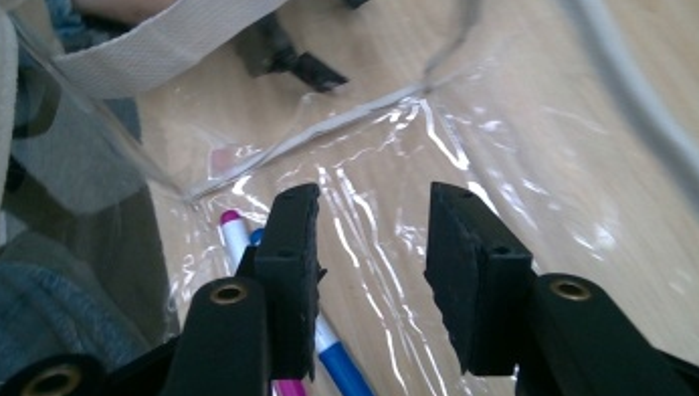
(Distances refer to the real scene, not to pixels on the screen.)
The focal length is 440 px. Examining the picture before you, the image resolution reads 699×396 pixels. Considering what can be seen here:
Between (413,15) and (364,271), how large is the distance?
0.216 m

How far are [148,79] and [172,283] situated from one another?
0.559 feet

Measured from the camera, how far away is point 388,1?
1.202 ft

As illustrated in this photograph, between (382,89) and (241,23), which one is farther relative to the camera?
(382,89)

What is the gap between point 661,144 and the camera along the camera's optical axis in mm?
101

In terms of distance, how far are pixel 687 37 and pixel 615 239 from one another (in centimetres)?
18.2

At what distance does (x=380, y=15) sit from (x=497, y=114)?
0.128m

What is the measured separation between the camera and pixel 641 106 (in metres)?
0.103

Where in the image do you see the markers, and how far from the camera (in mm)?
[334, 356], 267 mm

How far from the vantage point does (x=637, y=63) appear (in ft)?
1.113

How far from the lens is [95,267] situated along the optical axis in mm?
359

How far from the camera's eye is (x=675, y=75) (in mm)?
335

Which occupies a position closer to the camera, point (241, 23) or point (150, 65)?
point (150, 65)

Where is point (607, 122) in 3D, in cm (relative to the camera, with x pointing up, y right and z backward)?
(5.6, 18.8, -32.5)

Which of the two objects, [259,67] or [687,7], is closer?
[259,67]

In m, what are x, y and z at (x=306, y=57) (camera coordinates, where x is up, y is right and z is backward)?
(0.099, -0.031, -0.307)

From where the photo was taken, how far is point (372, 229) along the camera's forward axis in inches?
11.93

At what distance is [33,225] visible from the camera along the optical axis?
0.385 m
